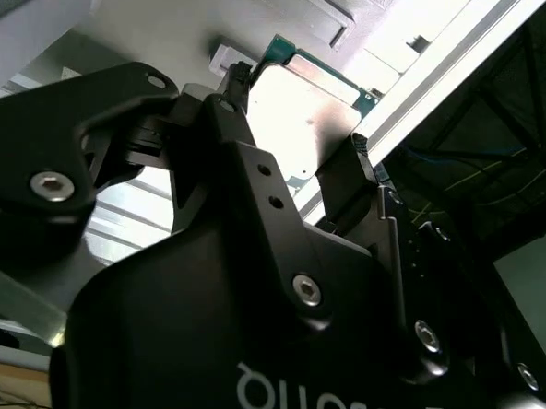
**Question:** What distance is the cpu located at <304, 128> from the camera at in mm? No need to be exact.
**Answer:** 151

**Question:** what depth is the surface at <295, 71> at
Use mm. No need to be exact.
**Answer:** 138

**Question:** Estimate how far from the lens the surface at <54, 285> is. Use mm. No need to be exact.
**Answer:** 61

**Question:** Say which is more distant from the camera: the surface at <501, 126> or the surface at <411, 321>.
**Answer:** surface at <501, 126>

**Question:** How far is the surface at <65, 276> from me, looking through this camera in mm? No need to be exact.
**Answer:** 63

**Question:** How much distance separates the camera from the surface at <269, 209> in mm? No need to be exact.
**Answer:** 81

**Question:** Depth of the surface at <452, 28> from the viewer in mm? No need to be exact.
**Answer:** 217

